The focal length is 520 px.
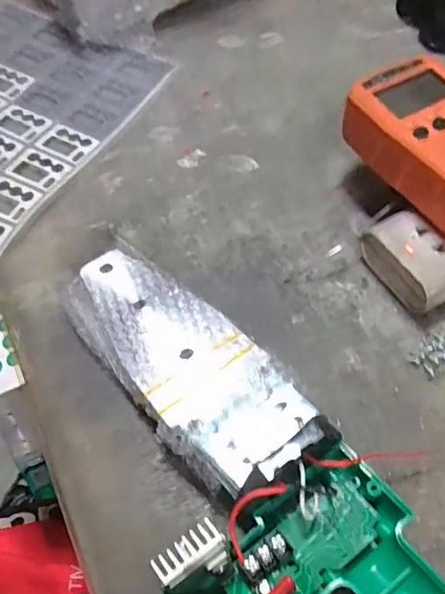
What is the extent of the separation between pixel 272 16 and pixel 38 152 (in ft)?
0.748

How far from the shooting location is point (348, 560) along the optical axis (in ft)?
0.721

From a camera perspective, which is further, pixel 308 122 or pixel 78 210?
pixel 308 122

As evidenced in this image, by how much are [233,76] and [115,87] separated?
9.2 cm

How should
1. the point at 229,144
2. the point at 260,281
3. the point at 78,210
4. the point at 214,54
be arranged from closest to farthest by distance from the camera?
1. the point at 260,281
2. the point at 78,210
3. the point at 229,144
4. the point at 214,54

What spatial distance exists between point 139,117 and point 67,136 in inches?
2.17

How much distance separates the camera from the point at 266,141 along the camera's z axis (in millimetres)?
425

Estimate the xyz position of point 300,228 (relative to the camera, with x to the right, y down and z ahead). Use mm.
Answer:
(53, -38, 368)

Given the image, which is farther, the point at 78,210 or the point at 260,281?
the point at 78,210

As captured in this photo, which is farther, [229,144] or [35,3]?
[35,3]

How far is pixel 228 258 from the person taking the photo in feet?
1.166

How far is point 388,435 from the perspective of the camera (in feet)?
0.903

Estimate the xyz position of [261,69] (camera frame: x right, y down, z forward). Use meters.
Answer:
(0.033, -0.165, 0.468)

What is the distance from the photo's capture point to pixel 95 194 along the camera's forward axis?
1.279ft

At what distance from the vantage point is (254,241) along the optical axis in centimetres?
36.1

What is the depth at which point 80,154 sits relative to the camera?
0.415m

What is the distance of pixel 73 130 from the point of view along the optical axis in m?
0.427

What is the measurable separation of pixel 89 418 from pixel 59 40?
1.121ft

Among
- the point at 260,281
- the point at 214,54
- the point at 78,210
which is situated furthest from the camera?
the point at 214,54

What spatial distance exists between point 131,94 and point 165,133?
0.171ft

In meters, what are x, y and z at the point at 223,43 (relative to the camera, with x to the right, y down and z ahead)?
(0.004, -0.190, 0.489)

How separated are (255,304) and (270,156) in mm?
129

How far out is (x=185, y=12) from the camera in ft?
1.667
